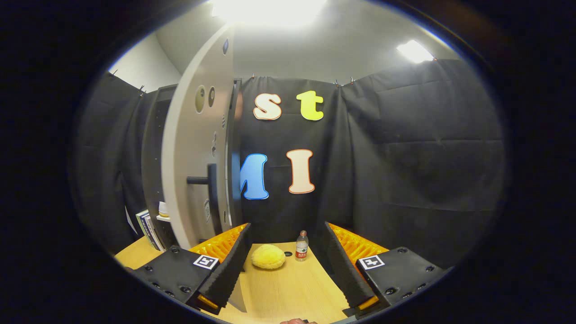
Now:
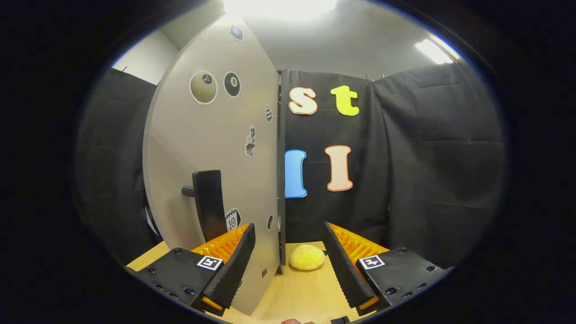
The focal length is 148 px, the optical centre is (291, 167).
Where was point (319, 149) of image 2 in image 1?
[280, 153]
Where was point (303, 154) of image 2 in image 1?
[264, 157]
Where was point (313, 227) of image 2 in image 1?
[273, 228]
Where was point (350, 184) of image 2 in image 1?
[312, 187]
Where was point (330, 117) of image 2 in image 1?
[293, 122]
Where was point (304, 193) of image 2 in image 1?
[265, 195]
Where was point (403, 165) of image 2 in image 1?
[366, 167]
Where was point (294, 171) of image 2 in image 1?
[255, 174]
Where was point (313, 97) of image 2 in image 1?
[278, 103]
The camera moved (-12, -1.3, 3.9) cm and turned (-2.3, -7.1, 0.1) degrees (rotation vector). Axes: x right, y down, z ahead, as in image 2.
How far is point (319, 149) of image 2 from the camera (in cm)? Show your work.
Same point in image 1: (280, 153)
Lens distortion: small
Without the rotation = (280, 153) rotated by (2.3, 7.1, -0.1) degrees = (298, 147)
Parallax in x = 298 - 319 = -21 px
Pixels from centre = 298 - 291 = 7 px
Depth = (focal length * move right - pixels from centre * move ahead) / parallax = (148 * (-12) - 7 * 3.9) / (-21) = (-1776 - 27.3) / (-21) = -1803.3 / (-21) = 85.9 cm
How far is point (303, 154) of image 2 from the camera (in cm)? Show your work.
Same point in image 1: (264, 157)
Lens distortion: small
Without the rotation = (264, 157) rotated by (2.3, 7.1, -0.1) degrees = (283, 151)
Parallax in x = 283 - 303 = -20 px
Pixels from centre = 283 - 291 = -8 px
Depth = (focal length * move right - pixels from centre * move ahead) / parallax = (148 * (-12) - (-8) * 3.9) / (-20) = (-1776 - (-31.2)) / (-20) = -1744.8 / (-20) = 87.2 cm
